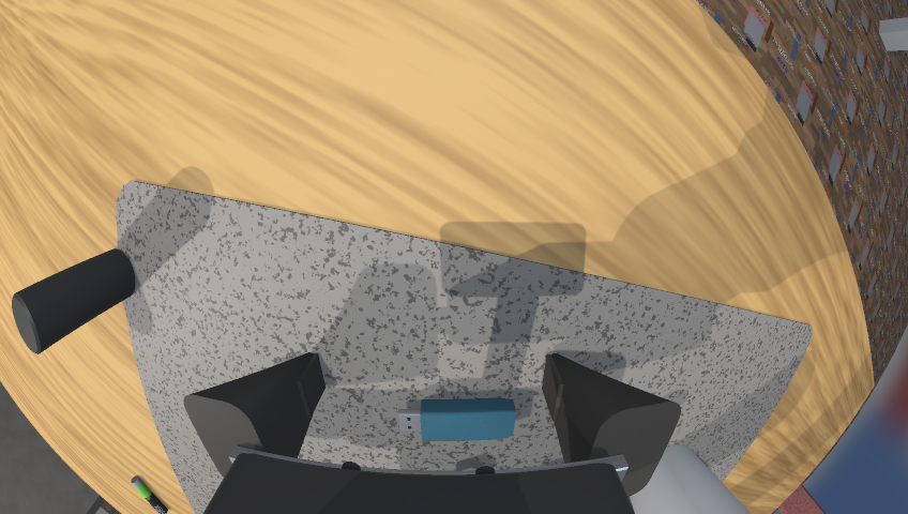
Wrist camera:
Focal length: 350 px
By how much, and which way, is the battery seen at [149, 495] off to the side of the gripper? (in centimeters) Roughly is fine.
25 centimeters to the left
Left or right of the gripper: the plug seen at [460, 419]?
right
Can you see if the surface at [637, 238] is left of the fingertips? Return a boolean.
false
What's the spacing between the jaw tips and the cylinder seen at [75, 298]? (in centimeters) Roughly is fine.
about 15 centimeters
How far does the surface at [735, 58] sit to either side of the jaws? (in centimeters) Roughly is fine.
13 centimeters to the right
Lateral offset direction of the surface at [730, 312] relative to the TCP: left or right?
right
